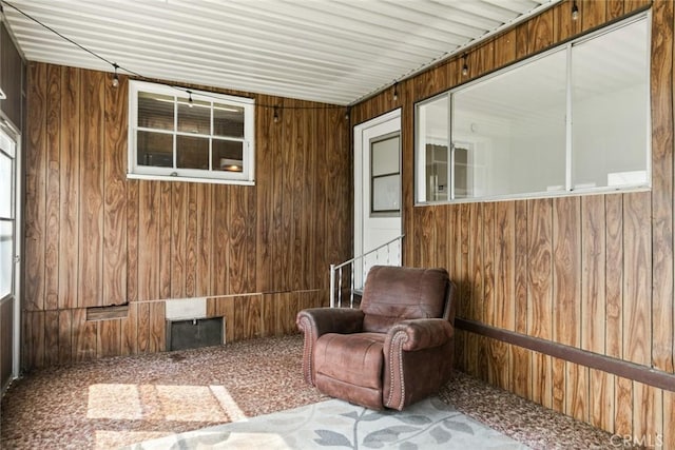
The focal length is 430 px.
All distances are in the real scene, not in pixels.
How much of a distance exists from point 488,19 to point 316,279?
3306 mm

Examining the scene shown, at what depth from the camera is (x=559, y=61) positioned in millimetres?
3041

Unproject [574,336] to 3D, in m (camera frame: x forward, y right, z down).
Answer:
(2.83, 1.57, 0.74)

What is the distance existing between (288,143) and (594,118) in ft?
10.3

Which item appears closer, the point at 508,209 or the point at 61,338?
the point at 508,209

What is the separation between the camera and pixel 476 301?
3.61m

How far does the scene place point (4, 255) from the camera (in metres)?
3.33

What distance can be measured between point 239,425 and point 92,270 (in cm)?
243

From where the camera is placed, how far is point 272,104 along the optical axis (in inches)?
196

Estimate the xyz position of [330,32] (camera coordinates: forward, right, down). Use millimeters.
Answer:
(3381, -54, -1529)

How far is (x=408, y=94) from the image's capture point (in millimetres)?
4348

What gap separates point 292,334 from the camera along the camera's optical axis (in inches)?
198

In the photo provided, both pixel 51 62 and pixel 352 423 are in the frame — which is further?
pixel 51 62

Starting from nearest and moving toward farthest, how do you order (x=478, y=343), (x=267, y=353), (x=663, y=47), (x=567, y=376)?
(x=663, y=47) < (x=567, y=376) < (x=478, y=343) < (x=267, y=353)

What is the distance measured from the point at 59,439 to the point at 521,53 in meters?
4.00

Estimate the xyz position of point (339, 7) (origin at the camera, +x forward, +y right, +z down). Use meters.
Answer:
(3.00, 0.01, -1.53)

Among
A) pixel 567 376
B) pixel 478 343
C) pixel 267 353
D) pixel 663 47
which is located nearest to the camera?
pixel 663 47

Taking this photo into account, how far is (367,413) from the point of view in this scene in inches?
111

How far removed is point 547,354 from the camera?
118 inches

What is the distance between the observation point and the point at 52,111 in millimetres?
3977

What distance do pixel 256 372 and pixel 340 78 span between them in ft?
9.80

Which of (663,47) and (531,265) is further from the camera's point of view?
(531,265)

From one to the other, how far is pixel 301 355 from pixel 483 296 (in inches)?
72.5
